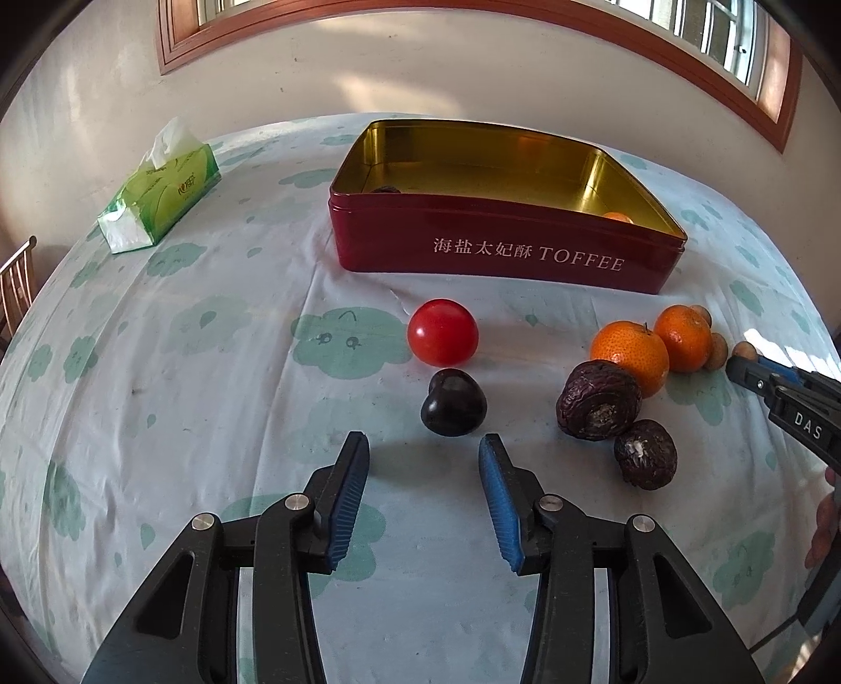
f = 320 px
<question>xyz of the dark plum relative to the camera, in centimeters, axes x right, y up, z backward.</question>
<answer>1.2, -1.7, -12.0</answer>
